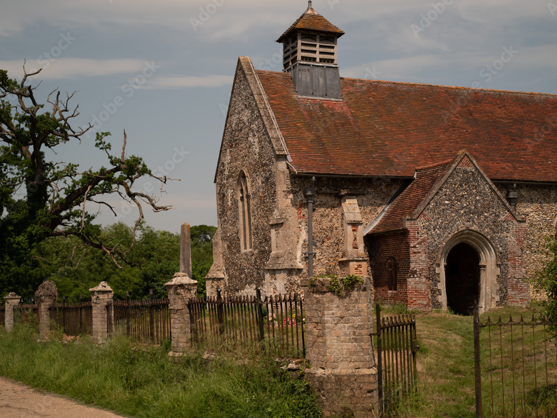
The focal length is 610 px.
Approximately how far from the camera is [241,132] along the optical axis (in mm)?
21748

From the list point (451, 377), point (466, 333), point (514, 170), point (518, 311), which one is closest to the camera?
point (451, 377)

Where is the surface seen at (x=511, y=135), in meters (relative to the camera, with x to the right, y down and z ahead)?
(8.79, -2.78, 22.69)

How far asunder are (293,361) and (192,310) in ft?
10.6

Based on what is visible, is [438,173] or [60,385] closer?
[60,385]

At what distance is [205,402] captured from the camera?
31.3 ft

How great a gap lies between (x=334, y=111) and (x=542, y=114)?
9090 millimetres

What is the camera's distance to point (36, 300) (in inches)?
694

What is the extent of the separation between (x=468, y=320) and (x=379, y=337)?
8208mm

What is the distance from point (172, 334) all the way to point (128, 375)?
113 centimetres

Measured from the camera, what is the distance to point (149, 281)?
38.3 metres

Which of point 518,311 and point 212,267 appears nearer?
point 518,311

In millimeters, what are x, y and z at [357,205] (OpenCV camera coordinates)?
(2472, -116, 19046)

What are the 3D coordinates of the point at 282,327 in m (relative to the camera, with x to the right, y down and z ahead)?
(0.07, 1.96, 10.00)

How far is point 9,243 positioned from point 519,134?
19.2 metres

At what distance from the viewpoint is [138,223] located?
22.0 metres

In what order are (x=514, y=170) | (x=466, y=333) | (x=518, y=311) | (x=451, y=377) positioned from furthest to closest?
1. (x=514, y=170)
2. (x=518, y=311)
3. (x=466, y=333)
4. (x=451, y=377)

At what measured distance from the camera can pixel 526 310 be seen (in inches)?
701

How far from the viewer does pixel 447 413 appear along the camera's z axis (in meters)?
9.33

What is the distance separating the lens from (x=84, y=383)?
465 inches

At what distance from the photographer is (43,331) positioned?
17137 millimetres

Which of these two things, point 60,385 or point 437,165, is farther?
point 437,165

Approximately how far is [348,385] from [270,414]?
120 centimetres
